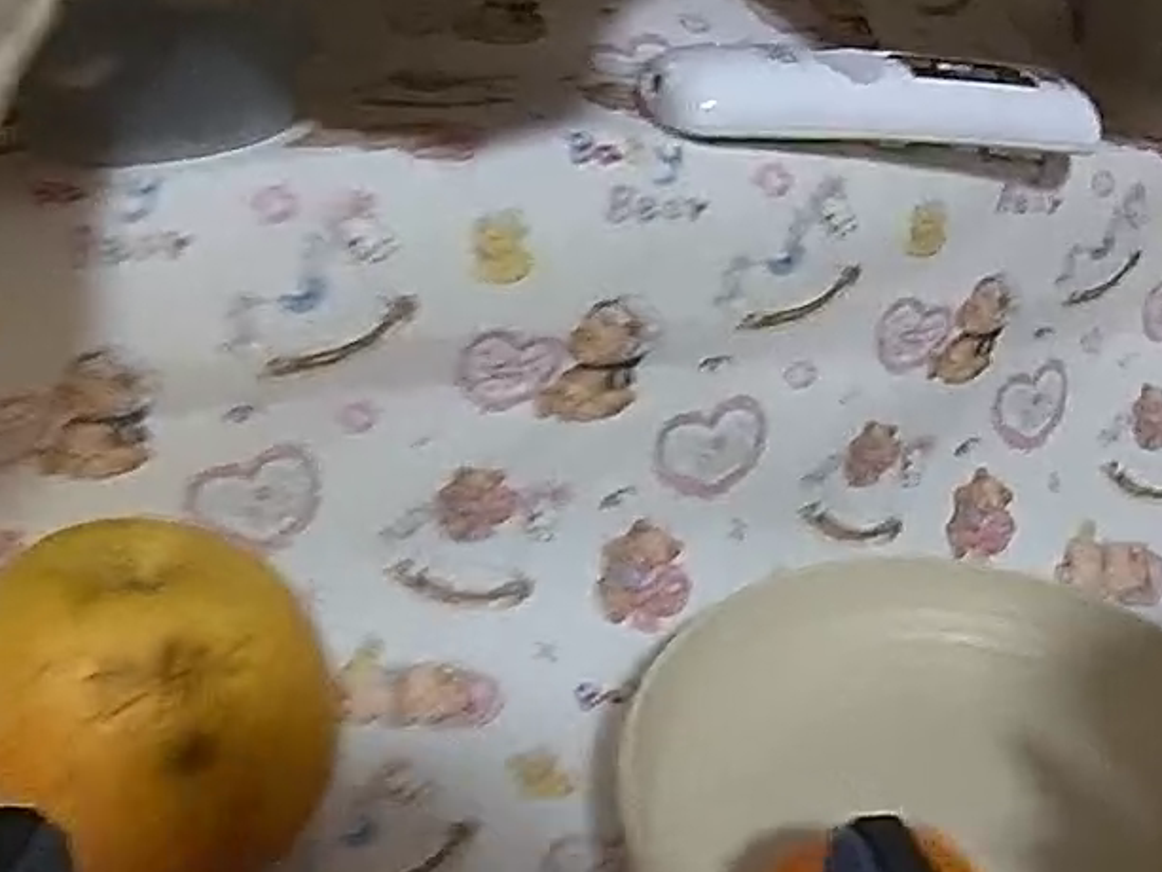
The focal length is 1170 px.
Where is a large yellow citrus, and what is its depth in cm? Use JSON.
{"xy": [154, 690], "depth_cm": 22.6}
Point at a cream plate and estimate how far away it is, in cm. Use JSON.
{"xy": [1060, 734], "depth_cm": 29.5}
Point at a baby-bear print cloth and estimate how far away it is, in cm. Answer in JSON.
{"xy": [512, 366], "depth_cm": 30.6}
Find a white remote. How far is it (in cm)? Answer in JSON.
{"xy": [711, 91], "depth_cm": 28.5}
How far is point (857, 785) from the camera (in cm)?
28.4
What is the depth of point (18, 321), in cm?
25.9
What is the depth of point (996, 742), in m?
0.294
